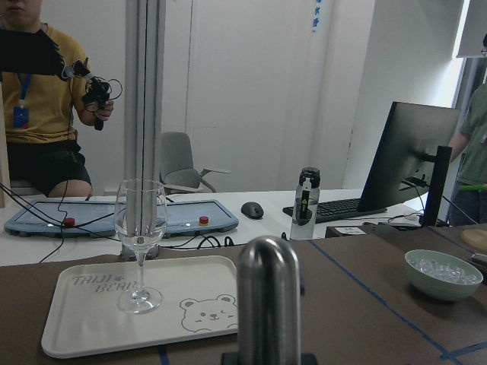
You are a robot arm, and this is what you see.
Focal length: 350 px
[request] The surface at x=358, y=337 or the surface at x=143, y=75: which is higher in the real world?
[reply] surface at x=143, y=75
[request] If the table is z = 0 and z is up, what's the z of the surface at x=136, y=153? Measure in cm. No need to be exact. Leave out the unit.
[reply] 22
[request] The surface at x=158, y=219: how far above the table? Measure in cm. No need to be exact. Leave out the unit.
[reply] 15
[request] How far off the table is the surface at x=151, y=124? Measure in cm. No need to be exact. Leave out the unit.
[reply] 27
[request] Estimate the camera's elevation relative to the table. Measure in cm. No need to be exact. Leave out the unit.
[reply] 35
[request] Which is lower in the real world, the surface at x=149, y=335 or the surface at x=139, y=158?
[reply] surface at x=149, y=335
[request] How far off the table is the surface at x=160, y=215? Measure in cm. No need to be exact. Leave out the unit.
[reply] 16
